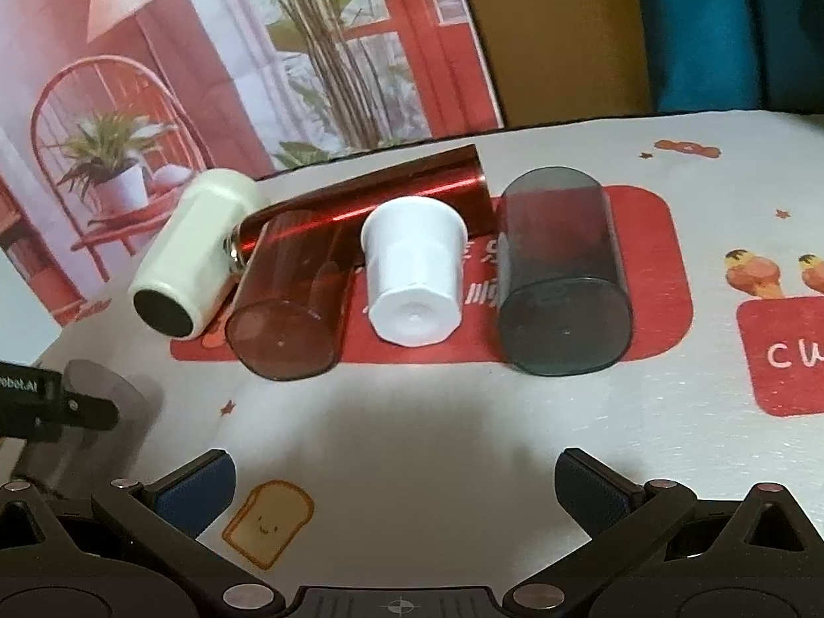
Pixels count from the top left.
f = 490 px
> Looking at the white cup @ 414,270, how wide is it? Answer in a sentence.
It's about 5.3 cm across.
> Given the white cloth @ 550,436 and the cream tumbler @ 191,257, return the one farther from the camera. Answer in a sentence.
My answer is the cream tumbler.
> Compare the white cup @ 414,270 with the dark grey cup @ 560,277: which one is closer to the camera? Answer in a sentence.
It's the dark grey cup.
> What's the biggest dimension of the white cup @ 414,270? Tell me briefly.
Probably 8.6 cm.
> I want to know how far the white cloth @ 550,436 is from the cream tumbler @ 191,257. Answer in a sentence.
My estimate is 28.0 cm.
